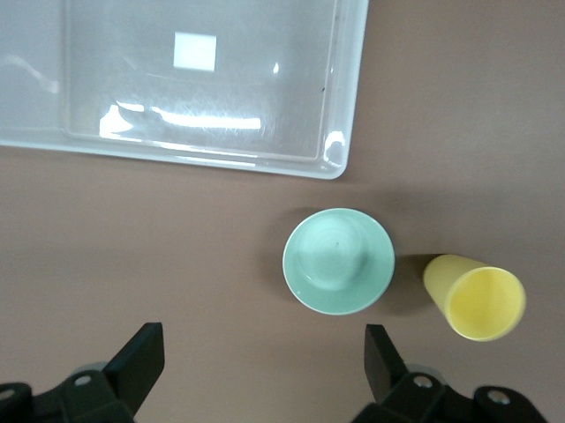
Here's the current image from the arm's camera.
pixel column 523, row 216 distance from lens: 0.401 m
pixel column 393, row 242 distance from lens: 0.406 m
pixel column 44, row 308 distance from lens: 0.415 m
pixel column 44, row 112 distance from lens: 0.366 m
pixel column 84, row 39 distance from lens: 0.367 m
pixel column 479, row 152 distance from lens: 0.389 m
